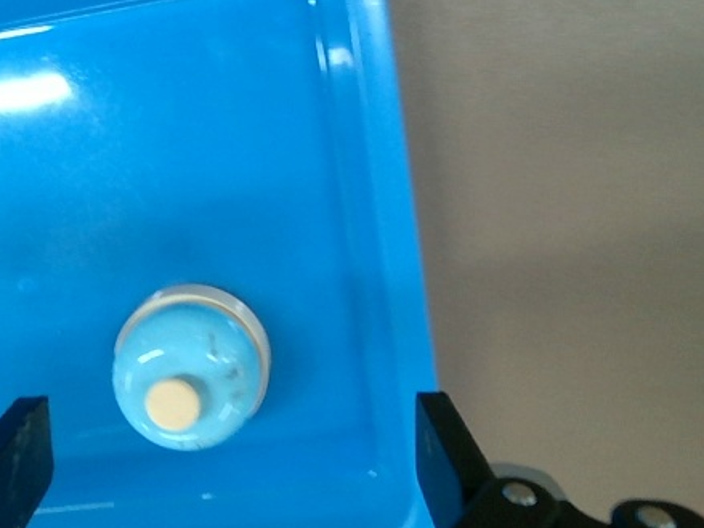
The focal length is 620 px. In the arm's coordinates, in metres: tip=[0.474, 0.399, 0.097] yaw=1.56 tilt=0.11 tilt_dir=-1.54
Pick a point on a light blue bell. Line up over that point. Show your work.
Light blue bell: pixel (190, 368)
Where the gripper would land: (269, 294)
Offset right in the picture ≈ -0.026 m
Offset up in the picture ≈ -0.017 m
Picture right, in the arm's axes = (cos(yaw), sin(yaw)) = (cos(1.56), sin(1.56)) = (0.011, 1.000)
Picture up, in the arm's axes = (-sin(yaw), cos(yaw)) = (-1.000, 0.011)
Move = offset right × picture right + offset up × picture up = -0.026 × (0.011, 1.000) + (-0.017) × (-1.000, 0.011) = (0.017, -0.026) m
Goal = tip + move = (0.474, 0.399) + (0.017, -0.026) = (0.491, 0.373) m
Length of the move = √(0.017² + (-0.026)²) = 0.031 m
Lined up before moving (within 0.02 m)? 0.031 ≥ 0.02, so no
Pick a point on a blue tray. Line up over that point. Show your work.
Blue tray: pixel (392, 113)
Where the gripper would land: (269, 294)
Offset right in the picture ≈ 0.047 m
Offset up in the picture ≈ 0.076 m
Picture right, in the arm's axes = (cos(yaw), sin(yaw)) = (cos(1.56), sin(1.56)) = (0.011, 1.000)
Picture up, in the arm's axes = (-sin(yaw), cos(yaw)) = (-1.000, 0.011)
Move = offset right × picture right + offset up × picture up = 0.047 × (0.011, 1.000) + 0.076 × (-1.000, 0.011) = (-0.075, 0.048) m
Goal = tip + move = (0.474, 0.399) + (-0.075, 0.048) = (0.399, 0.447) m
Length of the move = √((-0.075)² + 0.048²) = 0.089 m
Lined up before moving (within 0.02 m)? 0.089 ≥ 0.02, so no
